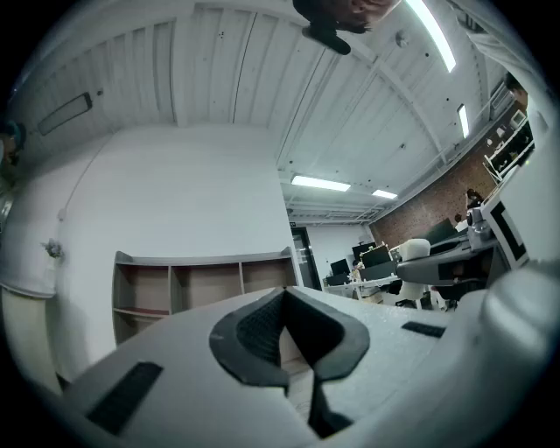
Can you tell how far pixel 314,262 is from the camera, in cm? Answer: Approx. 385.4 cm
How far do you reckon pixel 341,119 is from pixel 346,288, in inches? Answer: Approx. 139.3 in
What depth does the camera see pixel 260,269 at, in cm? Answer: Approx. 69.5 cm
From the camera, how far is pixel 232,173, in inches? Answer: Approx. 38.1 in
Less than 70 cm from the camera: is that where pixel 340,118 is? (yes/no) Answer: No
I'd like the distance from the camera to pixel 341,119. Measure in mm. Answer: Approx. 1554 mm
